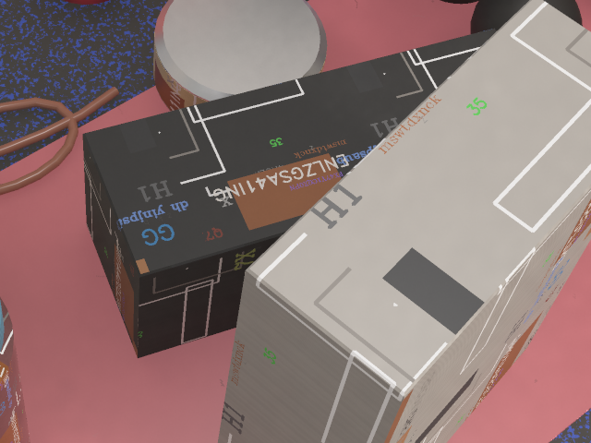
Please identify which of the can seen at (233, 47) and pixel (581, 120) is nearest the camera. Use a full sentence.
Looking at the can seen at (233, 47) and pixel (581, 120), what sits nearer the lens is pixel (581, 120).
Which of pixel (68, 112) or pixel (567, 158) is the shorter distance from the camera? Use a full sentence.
Of pixel (68, 112) and pixel (567, 158), the lower depth value goes to pixel (567, 158).
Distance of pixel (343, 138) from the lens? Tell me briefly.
Pixel (343, 138) is at a depth of 55.3 centimetres.
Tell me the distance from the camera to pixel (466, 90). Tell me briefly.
In camera coordinates, pixel (466, 90) has a depth of 42.0 centimetres.
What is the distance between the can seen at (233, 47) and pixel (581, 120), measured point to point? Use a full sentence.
Going straight from the can seen at (233, 47) to pixel (581, 120) covers 24.4 centimetres.
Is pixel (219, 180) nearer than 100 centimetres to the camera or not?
Yes
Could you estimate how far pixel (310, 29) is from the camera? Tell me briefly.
Measured from the camera, pixel (310, 29) is 63.4 centimetres away.
